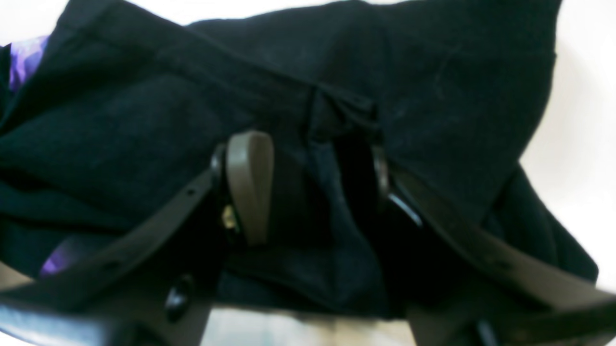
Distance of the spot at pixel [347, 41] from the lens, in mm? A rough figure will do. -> The depth is 119 millimeters.
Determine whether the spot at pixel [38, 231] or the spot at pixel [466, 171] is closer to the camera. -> The spot at pixel [466, 171] is in front.
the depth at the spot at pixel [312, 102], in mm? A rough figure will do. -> The depth is 116 millimeters.
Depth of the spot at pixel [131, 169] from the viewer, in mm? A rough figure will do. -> Somewhere near 122 millimeters.
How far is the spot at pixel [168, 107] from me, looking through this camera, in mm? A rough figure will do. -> Approximately 125 millimeters.
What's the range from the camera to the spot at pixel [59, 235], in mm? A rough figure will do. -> About 128 millimeters from the camera.
